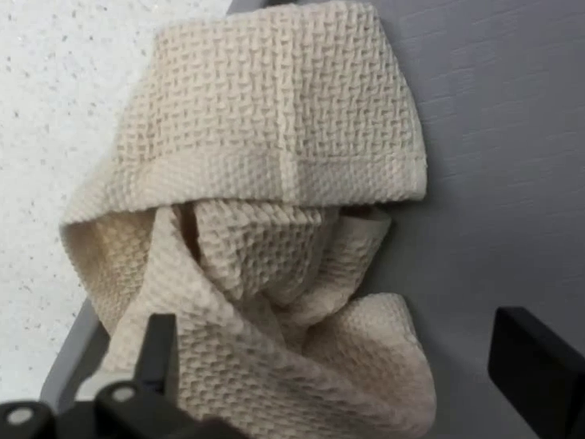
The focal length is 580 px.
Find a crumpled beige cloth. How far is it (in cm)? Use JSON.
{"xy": [268, 130], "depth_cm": 20.0}
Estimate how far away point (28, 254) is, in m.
0.309
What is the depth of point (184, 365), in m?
0.202
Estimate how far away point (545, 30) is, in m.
0.215
